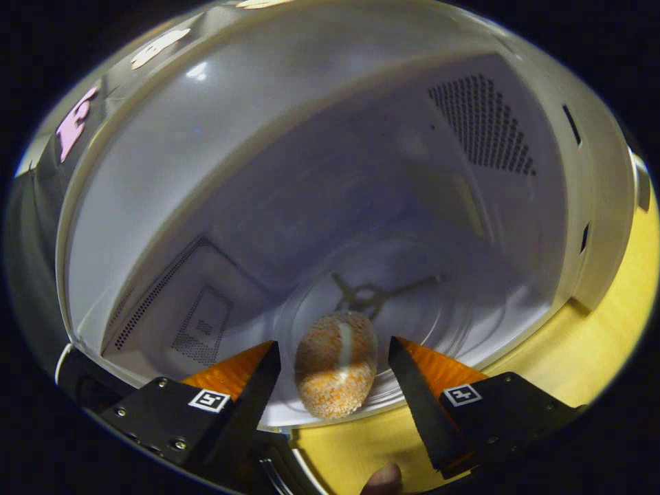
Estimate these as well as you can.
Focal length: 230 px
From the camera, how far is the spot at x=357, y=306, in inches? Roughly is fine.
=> It's roughly 9 in from the lens.
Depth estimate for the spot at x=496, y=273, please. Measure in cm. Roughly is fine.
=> 14 cm or so.
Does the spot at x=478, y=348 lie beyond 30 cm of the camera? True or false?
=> false
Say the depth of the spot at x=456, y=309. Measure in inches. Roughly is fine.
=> The camera is 6 in from the spot at x=456, y=309.
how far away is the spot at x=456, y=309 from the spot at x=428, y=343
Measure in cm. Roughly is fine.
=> I'd say 4 cm.
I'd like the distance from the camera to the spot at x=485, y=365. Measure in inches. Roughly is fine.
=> Around 4 in.
